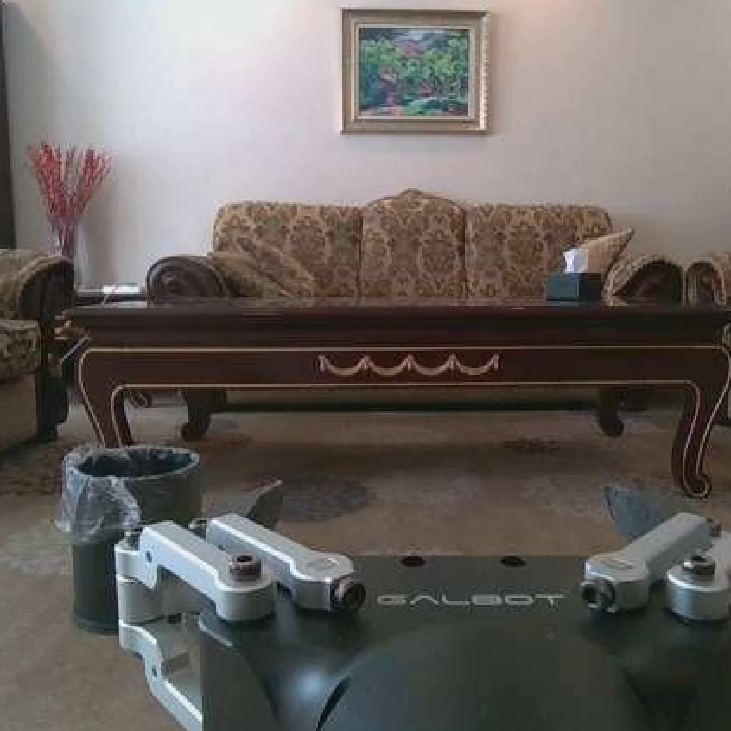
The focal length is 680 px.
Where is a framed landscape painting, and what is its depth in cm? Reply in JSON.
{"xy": [412, 64], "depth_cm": 361.8}
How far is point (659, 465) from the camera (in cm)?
204.6
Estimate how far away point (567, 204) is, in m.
3.72
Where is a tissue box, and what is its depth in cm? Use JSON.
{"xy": [565, 286], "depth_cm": 199.7}
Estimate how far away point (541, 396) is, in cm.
277.4
